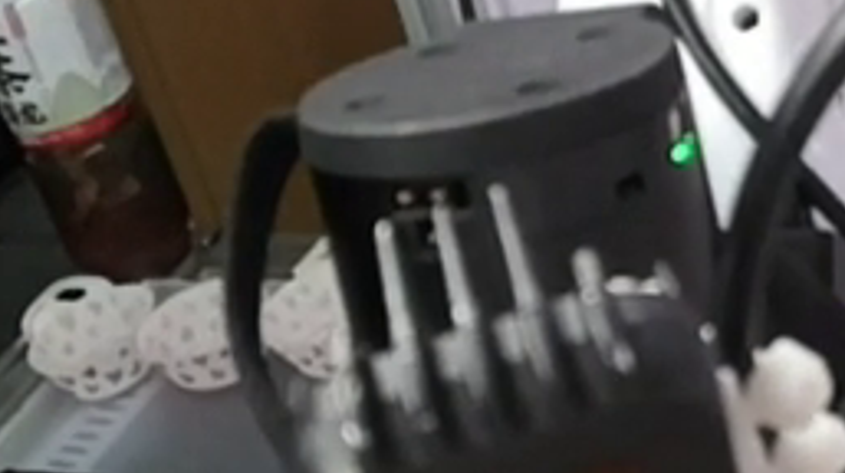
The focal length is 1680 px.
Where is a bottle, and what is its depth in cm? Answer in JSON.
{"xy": [37, 27], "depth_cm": 84.9}
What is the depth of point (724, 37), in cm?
31.8
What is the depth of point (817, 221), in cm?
31.7
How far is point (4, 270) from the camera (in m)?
2.879
